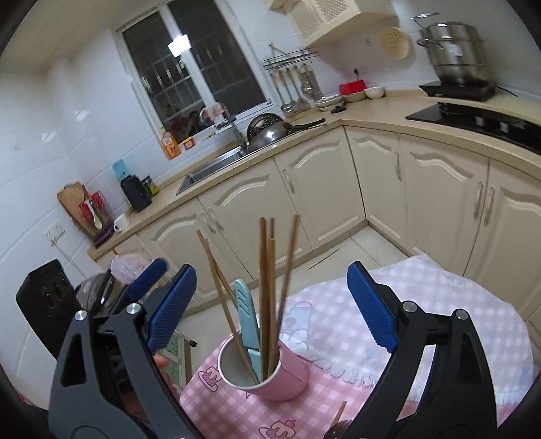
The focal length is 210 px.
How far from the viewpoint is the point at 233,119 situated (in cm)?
128.0

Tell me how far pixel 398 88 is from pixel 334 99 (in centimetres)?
48.9

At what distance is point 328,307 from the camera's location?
0.309m

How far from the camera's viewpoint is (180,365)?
845 millimetres

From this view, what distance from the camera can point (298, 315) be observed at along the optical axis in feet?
1.042

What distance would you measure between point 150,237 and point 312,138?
1.017 m

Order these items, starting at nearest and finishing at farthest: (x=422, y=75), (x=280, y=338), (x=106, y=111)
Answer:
1. (x=280, y=338)
2. (x=422, y=75)
3. (x=106, y=111)

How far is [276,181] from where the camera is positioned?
1.067 metres

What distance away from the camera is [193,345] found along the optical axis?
3.422ft

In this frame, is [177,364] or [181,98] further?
[181,98]

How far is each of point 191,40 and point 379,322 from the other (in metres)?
1.852

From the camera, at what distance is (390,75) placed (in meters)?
1.039

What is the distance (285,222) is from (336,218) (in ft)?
1.133

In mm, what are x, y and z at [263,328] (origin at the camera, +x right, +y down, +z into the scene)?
(-9, 123, 188)

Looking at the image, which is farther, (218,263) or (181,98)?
(181,98)

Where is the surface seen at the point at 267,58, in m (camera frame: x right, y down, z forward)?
(-0.035, -1.117, 1.277)

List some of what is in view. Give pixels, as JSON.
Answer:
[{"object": "pink cup", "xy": [270, 374]}, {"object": "pink checked cloth", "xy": [338, 398]}]

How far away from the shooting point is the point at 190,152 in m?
1.450
